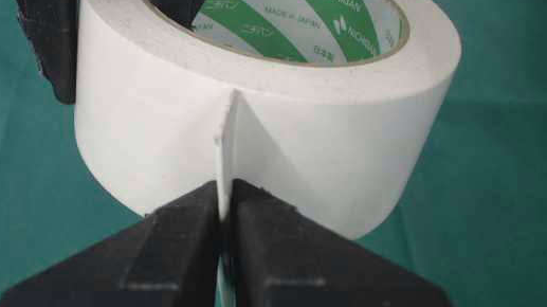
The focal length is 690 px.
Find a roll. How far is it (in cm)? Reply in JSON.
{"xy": [304, 85], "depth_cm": 14.2}
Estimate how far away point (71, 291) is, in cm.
8.7
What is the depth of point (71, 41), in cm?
17.2
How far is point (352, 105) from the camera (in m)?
0.142
